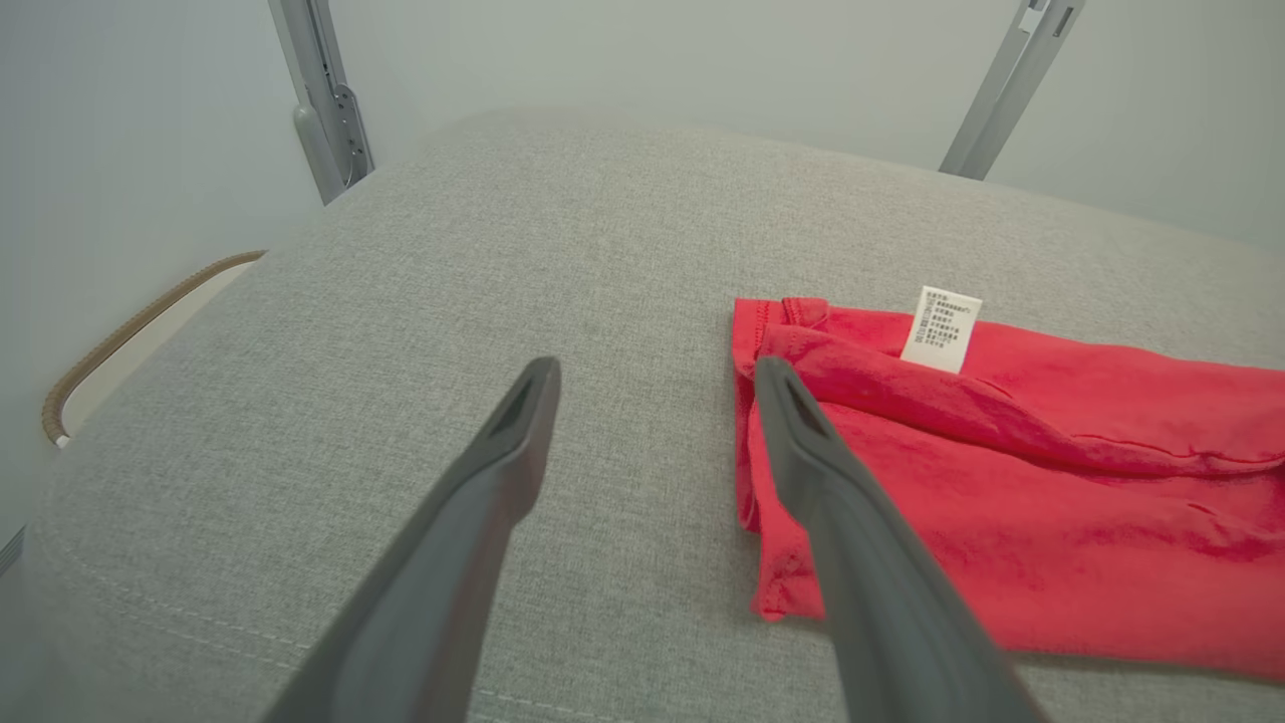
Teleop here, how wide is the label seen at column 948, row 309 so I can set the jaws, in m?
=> My estimate is 0.024m.
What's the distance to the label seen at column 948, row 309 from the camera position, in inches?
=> Maybe 7.7in.
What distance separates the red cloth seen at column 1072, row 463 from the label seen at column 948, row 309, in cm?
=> Around 8.5cm, point to point.
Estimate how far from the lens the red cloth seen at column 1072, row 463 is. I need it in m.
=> Roughly 0.199m from the viewpoint.
